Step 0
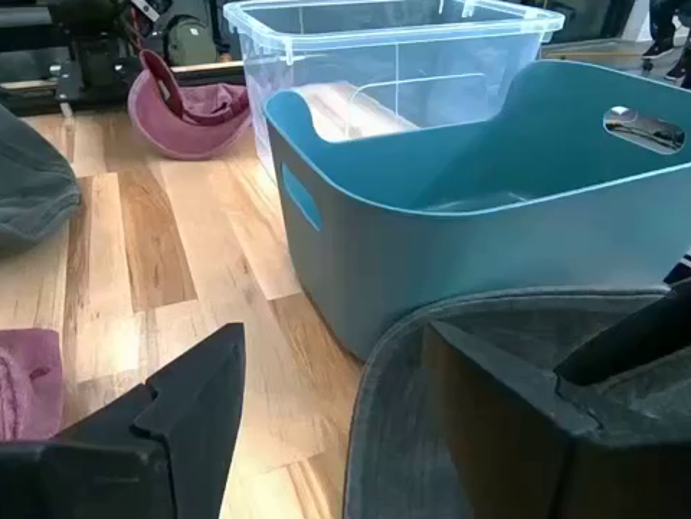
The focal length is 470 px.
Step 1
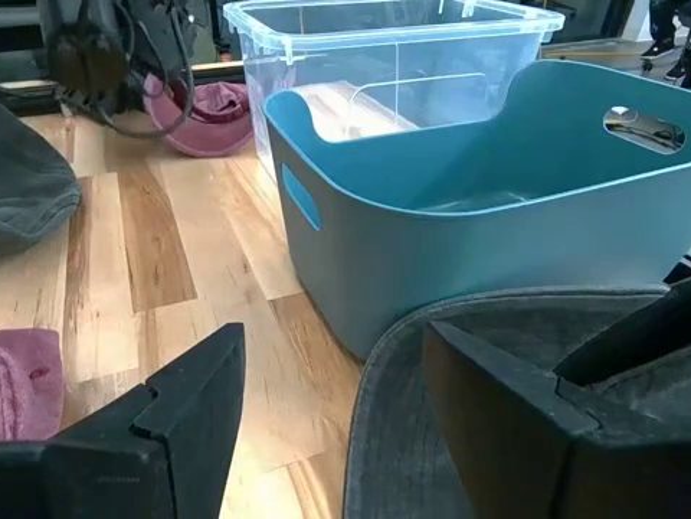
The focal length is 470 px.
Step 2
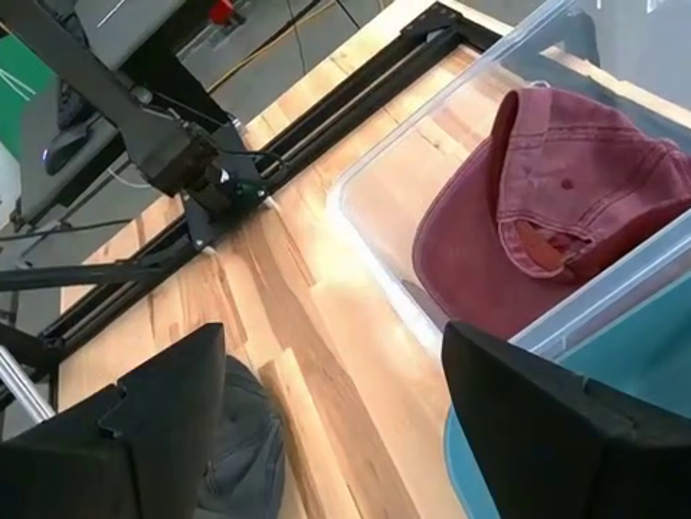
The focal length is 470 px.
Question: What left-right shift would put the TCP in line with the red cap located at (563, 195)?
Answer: 192 millimetres right.

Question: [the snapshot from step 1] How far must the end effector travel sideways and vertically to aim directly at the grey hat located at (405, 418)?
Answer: 41 millimetres right; 92 millimetres down.

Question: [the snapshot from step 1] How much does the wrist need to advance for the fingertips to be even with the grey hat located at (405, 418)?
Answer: 85 millimetres.

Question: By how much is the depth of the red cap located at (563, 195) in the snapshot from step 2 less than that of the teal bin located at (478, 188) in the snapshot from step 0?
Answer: 68 millimetres.

